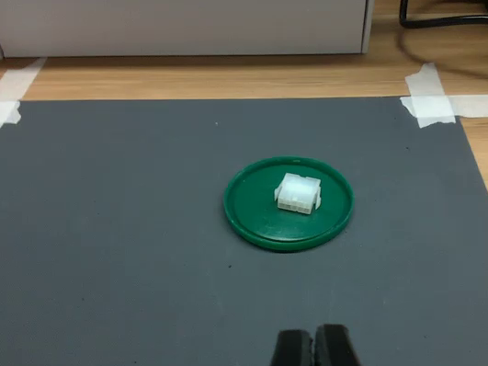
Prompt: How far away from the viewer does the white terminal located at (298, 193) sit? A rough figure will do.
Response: about 15 inches

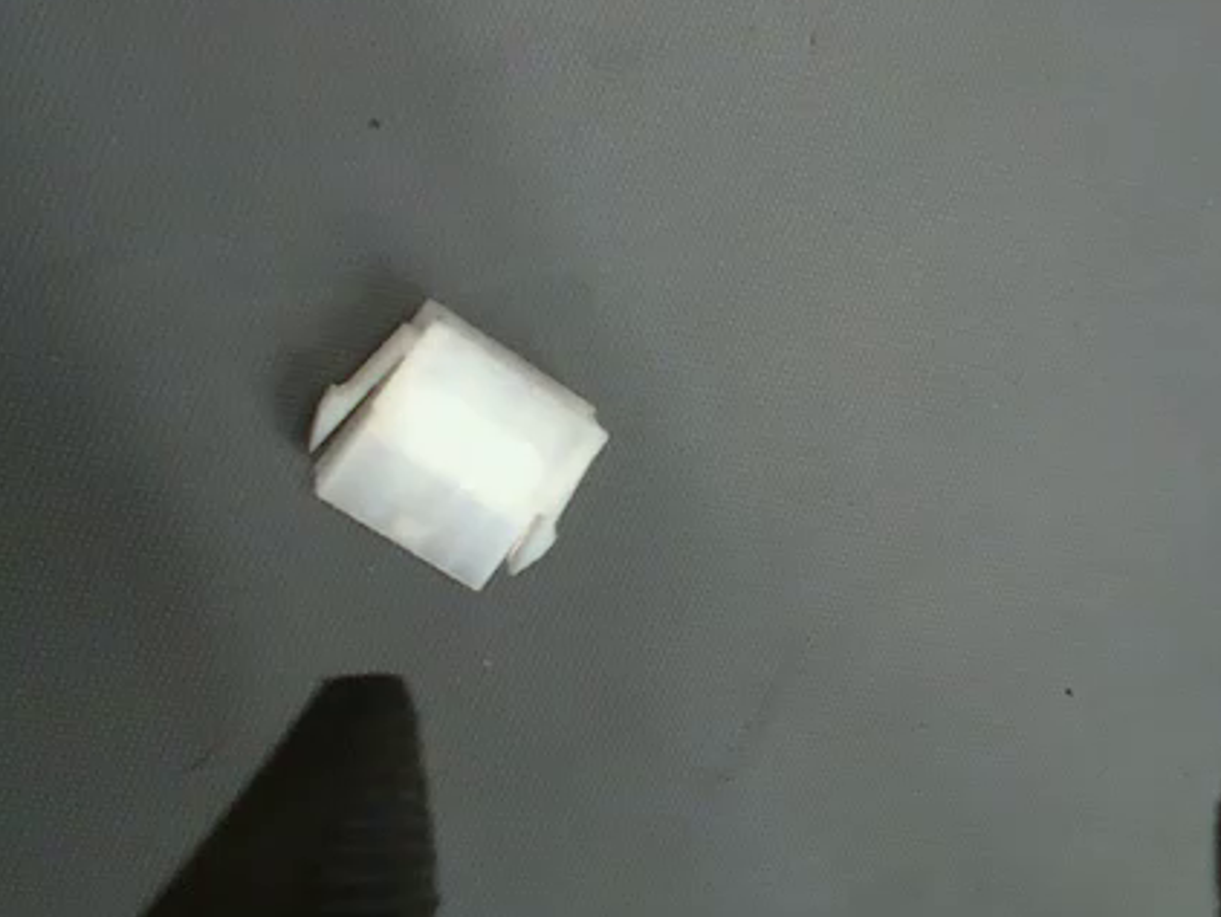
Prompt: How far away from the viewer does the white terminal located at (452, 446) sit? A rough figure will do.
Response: about 8 inches

